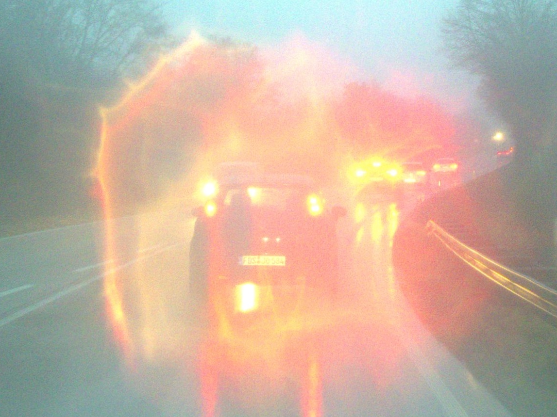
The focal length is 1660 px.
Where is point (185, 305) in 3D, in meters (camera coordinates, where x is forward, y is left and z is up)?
(17.26, 0.96, -1.00)

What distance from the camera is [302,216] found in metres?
17.3

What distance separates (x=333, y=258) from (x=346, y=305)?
0.52 metres

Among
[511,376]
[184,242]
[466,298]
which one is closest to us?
[511,376]

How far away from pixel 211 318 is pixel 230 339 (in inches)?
11.9

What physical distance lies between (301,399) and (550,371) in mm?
4994

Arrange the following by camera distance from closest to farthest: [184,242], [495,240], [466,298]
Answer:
[495,240] → [184,242] → [466,298]

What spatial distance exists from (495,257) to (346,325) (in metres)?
4.28

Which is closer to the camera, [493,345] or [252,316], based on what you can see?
[493,345]

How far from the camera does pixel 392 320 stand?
16.0 metres

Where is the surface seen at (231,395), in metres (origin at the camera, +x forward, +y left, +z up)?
(17.20, 0.49, -1.92)

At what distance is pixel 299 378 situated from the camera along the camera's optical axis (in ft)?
57.0

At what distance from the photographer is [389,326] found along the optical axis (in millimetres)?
15722

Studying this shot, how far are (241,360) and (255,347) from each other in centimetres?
20

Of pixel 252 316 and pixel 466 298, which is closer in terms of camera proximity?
pixel 252 316

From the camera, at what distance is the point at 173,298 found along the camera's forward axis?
1721 cm

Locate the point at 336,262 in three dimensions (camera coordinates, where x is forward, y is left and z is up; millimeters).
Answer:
(17307, -606, -555)

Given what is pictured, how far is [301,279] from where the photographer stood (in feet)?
56.9

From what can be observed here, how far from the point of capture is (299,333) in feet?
56.4

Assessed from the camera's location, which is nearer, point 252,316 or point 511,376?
point 511,376

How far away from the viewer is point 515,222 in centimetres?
1343

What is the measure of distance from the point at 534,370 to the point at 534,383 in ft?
3.07

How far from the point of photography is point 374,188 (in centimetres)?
6522
